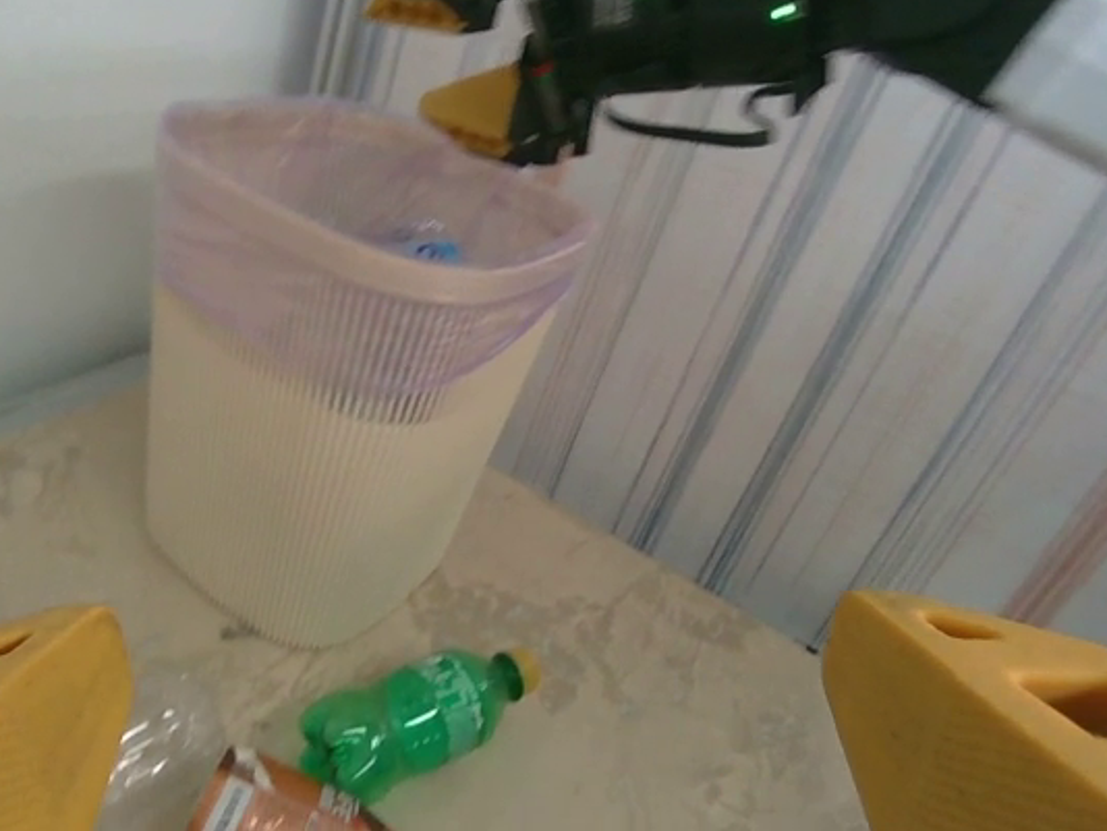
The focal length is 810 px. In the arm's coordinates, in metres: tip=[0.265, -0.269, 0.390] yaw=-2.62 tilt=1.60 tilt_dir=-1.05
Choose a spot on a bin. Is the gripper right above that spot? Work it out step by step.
Bin: at (338, 374)
Going straight down, the gripper lands: below the image
Error right in the image ≈ -0.032 m
Error up in the image ≈ 0.318 m
Image right, in the arm's axes = (cos(yaw), sin(yaw)) = (cos(-2.62), sin(-2.62)) = (-0.867, -0.498)
Image up, in the arm's axes = (-sin(yaw), cos(yaw)) = (0.498, -0.867)
Move = error right * image right + error up * image up = -0.032 * (-0.867, -0.498) + 0.318 * (0.498, -0.867) = (0.186, -0.260) m
New position = tip + move = (0.265, -0.269) + (0.186, -0.260) = (0.451, -0.529) m
Distance to move = sqrt(0.186^2 + (-0.260)^2) = 0.320 m
Lined up (within 0.02 m)? 0.320 >= 0.02, so no
